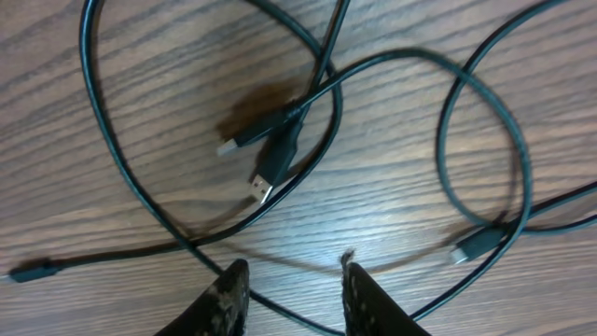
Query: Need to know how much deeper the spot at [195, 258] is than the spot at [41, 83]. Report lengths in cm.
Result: 4.4 cm.
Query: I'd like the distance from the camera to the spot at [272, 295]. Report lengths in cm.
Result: 21.0 cm.
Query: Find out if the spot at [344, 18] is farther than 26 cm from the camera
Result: No.
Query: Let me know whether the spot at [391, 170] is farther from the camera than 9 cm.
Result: Yes.
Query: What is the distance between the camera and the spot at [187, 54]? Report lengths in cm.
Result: 14.8 cm.
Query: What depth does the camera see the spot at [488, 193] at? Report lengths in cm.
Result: 18.1 cm.
